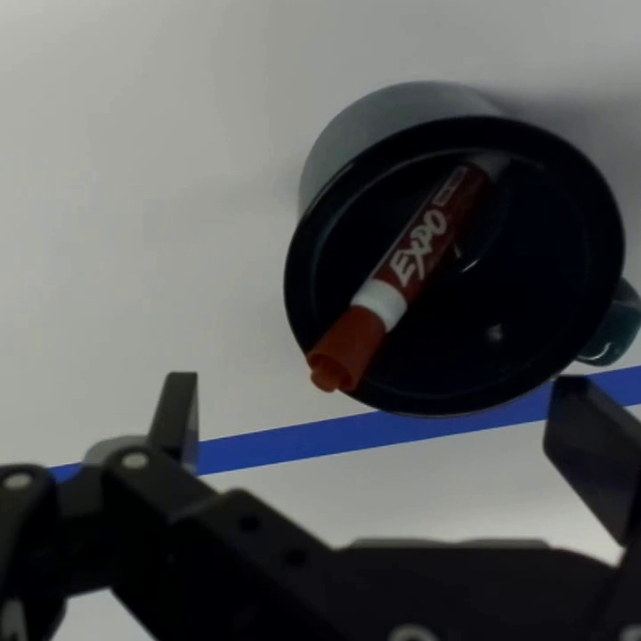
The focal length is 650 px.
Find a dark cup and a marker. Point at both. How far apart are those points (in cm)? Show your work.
Dark cup: pixel (529, 308), depth ≈ 22.4 cm
Marker: pixel (343, 352), depth ≈ 19.9 cm
Offset across the image ≈ 6.9 cm
Depth offset = 22.4 - 19.9 = 2.5 cm
Straight-line distance = sqrt(offset across the image^2 + depth offset^2) = sqrt(6.9^2 + 2.5^2) = 7.3 cm
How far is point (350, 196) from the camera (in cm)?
19.1
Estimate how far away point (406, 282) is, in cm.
21.6
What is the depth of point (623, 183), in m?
0.278
